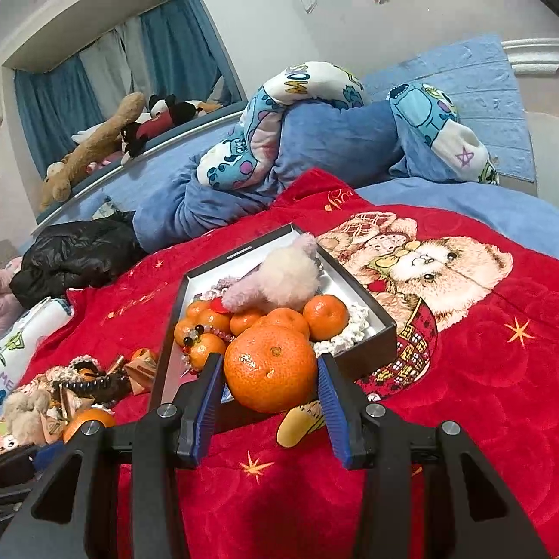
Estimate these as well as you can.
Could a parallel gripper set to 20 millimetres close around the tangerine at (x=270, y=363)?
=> nope
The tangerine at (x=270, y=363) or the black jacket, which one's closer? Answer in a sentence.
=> Comparing the black jacket with the tangerine at (x=270, y=363), the nearer to the camera is the tangerine.
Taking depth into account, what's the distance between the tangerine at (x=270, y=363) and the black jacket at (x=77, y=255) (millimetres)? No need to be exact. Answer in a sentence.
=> The segment joining the tangerine at (x=270, y=363) and the black jacket at (x=77, y=255) has a length of 956 millimetres.
